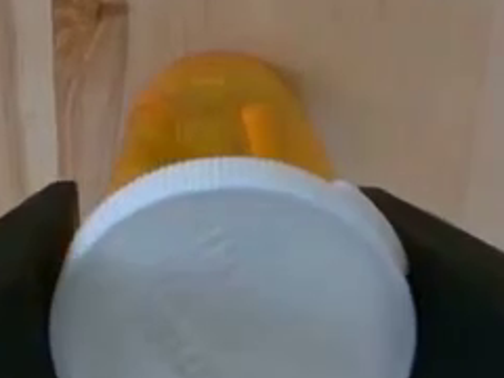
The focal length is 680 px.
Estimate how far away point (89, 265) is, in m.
0.083
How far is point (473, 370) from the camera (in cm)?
7.2
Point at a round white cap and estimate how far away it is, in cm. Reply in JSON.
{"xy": [234, 309], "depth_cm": 8.3}
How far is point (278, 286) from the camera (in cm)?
8.2
